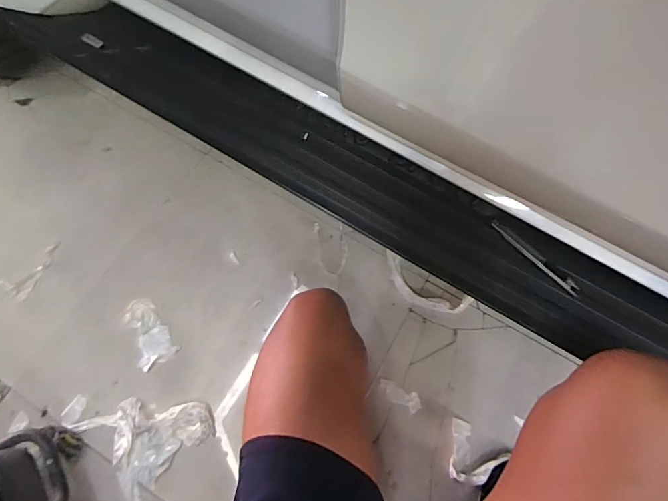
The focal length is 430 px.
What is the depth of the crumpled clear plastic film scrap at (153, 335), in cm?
87.5
